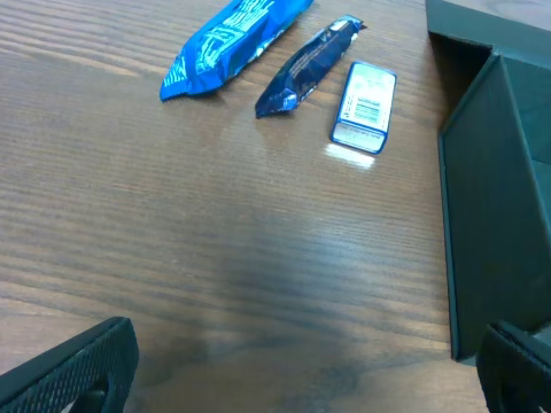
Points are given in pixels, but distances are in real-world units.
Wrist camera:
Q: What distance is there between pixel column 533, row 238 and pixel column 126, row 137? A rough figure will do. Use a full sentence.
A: Between pixel column 533, row 238 and pixel column 126, row 137, the distance is 244 mm.
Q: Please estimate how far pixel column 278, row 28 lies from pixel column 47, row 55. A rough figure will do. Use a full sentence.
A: distance from pixel column 278, row 28 to pixel column 47, row 55 is roughly 178 mm
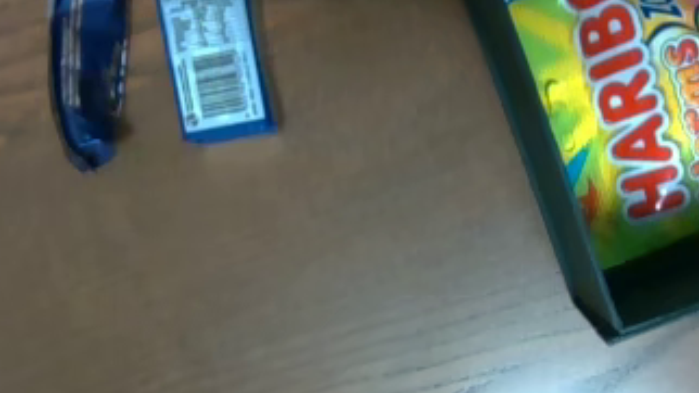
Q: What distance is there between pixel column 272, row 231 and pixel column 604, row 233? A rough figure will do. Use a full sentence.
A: Between pixel column 272, row 231 and pixel column 604, row 233, the distance is 146 mm.
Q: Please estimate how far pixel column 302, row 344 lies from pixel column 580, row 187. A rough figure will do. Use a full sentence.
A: distance from pixel column 302, row 344 to pixel column 580, row 187 is roughly 142 mm
